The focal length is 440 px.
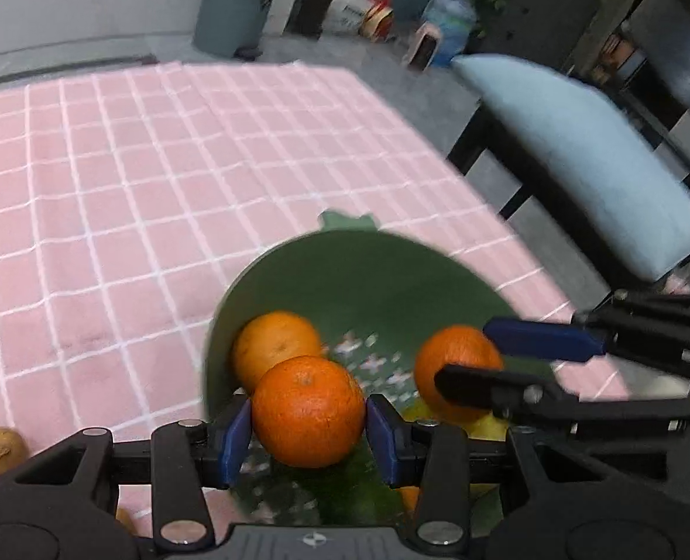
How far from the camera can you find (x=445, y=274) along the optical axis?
0.259 meters

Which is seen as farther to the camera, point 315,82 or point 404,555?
point 315,82

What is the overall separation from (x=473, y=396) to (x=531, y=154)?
522 millimetres

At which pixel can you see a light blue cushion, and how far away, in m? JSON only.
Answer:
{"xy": [580, 155], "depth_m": 0.504}

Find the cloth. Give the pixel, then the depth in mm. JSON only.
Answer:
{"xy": [78, 203], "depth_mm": 277}

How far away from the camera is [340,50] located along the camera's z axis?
5.960ft

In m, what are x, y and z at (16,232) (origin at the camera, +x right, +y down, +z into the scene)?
(-0.228, -0.037, 0.241)

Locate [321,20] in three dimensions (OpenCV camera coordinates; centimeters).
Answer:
(-8.6, -119.2, 174.7)

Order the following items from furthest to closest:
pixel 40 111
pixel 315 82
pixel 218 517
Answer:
pixel 315 82, pixel 40 111, pixel 218 517

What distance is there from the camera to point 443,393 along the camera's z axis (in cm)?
17.5

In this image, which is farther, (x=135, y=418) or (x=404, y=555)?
(x=135, y=418)

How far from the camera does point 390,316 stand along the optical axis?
28.0 cm

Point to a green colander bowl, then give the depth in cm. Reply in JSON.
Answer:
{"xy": [368, 273], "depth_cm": 25.8}

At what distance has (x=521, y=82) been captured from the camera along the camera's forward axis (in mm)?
581

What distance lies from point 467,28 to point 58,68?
1954 mm

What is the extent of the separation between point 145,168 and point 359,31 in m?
2.088

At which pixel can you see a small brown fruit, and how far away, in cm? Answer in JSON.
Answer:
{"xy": [0, 446], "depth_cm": 14.5}

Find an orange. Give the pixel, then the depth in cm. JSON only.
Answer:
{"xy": [308, 407], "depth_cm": 14.1}

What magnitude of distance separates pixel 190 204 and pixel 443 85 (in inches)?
79.83

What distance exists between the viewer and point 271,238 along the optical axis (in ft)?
1.057

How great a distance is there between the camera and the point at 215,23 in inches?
50.54

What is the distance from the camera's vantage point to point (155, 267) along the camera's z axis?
26.9 cm
